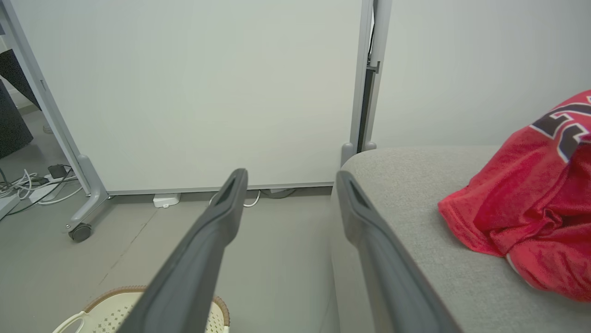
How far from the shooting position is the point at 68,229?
711mm

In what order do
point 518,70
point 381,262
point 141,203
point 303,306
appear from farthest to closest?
point 141,203 → point 518,70 → point 303,306 → point 381,262

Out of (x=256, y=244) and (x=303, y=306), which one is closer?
(x=303, y=306)

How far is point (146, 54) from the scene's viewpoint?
2.071 ft

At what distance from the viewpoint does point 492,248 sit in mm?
241

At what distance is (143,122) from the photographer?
28.83 inches

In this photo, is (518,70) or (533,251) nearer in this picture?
(533,251)

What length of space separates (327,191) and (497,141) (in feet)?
2.133

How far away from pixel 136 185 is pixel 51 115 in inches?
13.60

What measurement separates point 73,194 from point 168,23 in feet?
3.060

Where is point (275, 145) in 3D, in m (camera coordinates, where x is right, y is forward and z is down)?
(-0.062, 0.786, -0.063)

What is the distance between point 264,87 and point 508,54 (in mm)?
739

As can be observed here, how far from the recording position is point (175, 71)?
0.657 metres

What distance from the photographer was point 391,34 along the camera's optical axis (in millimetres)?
618

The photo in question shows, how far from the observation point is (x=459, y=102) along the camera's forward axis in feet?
2.354

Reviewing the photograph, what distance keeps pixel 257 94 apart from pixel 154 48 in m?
0.311

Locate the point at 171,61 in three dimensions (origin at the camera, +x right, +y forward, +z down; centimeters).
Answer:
(-35.2, 64.2, -29.3)

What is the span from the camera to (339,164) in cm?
82.9

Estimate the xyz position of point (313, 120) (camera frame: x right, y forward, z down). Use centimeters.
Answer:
(6.6, 74.4, -14.1)

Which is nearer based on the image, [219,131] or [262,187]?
[219,131]

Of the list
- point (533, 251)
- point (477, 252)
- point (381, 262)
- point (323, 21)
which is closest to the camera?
point (381, 262)

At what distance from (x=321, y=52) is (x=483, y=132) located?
64.2 cm

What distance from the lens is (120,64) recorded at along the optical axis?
2.105ft
